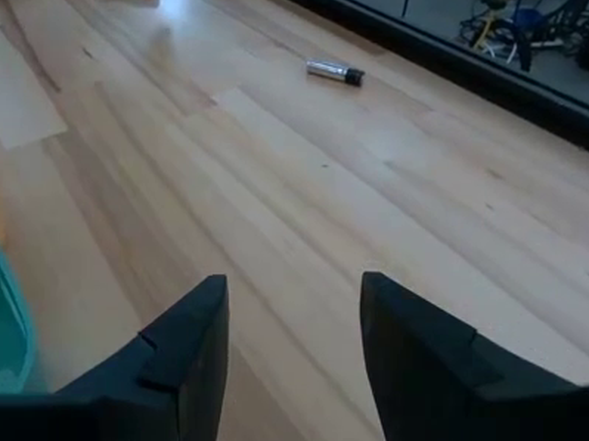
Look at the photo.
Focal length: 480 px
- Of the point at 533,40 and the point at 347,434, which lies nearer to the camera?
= point at 347,434
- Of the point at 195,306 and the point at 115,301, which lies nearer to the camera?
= point at 195,306
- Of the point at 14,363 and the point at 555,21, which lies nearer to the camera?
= point at 14,363
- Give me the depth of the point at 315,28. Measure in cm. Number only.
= 42.4
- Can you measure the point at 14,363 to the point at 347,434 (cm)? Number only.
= 13.1
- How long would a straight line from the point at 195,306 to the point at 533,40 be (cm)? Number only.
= 245.4
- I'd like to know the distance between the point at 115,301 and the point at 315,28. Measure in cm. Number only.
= 31.1
